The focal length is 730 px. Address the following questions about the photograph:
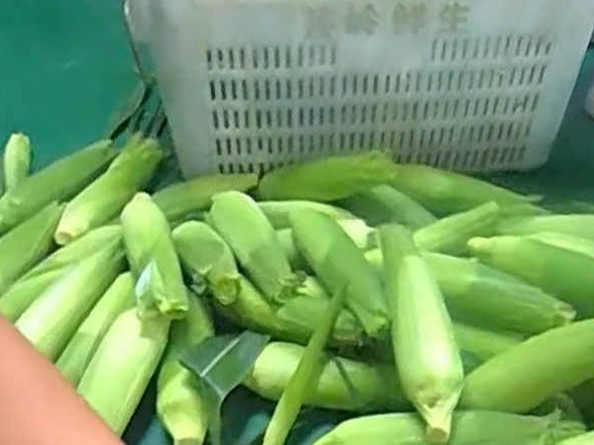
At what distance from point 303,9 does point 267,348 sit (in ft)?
1.295

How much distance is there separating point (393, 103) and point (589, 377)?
48.4cm

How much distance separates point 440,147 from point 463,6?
0.222 m

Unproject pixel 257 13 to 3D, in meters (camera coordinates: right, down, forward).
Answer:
(-0.044, -0.236, 0.849)

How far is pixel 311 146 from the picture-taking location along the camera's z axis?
39.01 inches

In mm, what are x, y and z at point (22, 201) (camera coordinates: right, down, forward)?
(-356, -26, 972)

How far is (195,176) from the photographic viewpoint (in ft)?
3.312

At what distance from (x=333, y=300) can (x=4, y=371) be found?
421mm

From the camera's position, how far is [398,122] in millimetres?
989

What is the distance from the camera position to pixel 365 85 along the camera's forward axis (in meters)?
0.953

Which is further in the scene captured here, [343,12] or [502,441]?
[343,12]

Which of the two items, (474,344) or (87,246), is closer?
(474,344)

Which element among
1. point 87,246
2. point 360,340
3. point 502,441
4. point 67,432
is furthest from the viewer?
point 87,246

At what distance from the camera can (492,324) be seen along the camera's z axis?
705 millimetres

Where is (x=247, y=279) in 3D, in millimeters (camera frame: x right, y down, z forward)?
(-51, 60, 768)

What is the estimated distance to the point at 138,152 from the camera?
41.03 inches

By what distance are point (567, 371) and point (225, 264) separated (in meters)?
0.346

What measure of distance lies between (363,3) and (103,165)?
1.382 ft

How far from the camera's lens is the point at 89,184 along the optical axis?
0.978 metres

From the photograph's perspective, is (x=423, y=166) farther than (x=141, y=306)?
Yes

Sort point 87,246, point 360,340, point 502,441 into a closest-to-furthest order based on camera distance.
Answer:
point 502,441 < point 360,340 < point 87,246

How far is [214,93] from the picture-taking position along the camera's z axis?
933 millimetres

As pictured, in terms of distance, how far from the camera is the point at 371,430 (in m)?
0.646
